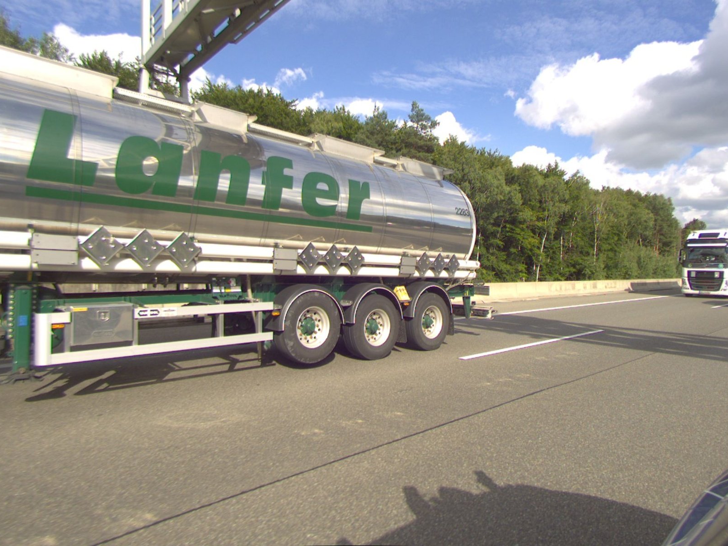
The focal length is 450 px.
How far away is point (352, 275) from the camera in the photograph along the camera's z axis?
765cm

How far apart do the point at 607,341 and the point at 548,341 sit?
4.23 feet

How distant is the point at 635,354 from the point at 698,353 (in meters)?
1.21

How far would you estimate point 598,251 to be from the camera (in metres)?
79.9

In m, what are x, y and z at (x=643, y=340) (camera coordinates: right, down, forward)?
(5.86, 1.36, 9.61)

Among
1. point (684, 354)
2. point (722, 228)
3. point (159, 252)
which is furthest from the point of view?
point (722, 228)

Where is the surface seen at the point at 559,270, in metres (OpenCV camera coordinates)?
(31.33, -0.42, 72.96)

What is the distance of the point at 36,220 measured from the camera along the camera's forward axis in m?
4.55

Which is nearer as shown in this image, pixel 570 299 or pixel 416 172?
pixel 416 172

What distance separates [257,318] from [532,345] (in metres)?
5.32

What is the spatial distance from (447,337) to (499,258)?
5352 centimetres

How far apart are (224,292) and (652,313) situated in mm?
14791

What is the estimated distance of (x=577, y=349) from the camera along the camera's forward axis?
28.0ft

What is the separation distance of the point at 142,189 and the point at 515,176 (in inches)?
2431

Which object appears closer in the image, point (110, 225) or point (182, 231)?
point (110, 225)

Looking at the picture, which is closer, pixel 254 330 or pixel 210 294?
pixel 210 294

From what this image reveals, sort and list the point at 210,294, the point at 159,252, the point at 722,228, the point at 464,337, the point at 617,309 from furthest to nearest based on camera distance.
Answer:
the point at 722,228
the point at 617,309
the point at 464,337
the point at 210,294
the point at 159,252

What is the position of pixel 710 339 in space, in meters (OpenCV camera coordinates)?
(7.45, 1.38, 9.87)

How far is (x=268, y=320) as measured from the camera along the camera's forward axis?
8243 millimetres

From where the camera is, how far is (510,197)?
5549 cm

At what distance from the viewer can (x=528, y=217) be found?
56.3 metres

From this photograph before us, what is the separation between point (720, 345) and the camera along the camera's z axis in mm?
9181

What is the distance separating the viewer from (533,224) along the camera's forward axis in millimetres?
63150
